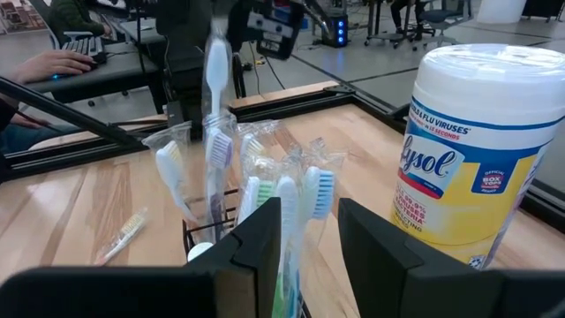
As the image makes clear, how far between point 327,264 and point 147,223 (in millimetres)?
252

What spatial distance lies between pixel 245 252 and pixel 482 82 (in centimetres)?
20.6

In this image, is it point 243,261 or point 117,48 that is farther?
point 117,48

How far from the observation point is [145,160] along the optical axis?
54.4cm

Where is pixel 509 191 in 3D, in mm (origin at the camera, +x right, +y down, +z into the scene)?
(179, 25, 223)

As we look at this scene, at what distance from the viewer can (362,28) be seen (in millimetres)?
5185

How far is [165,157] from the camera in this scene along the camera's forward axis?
18.6cm

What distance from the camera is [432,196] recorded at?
9.99 inches

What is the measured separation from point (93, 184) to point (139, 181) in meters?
0.08

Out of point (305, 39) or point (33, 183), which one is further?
point (305, 39)

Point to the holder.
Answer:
[190,233]

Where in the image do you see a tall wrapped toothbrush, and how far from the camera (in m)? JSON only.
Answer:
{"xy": [216, 98], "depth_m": 0.200}

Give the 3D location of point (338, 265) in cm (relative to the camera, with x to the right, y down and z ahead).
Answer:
(6.4, 11.9, 32.3)

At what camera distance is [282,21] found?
0.28 m

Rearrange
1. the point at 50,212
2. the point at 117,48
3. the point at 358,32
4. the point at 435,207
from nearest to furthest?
the point at 435,207 → the point at 50,212 → the point at 117,48 → the point at 358,32

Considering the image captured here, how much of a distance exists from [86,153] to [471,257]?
630mm

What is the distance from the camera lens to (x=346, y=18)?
466.5 centimetres

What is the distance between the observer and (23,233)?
1.307ft

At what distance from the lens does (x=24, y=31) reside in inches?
156.68
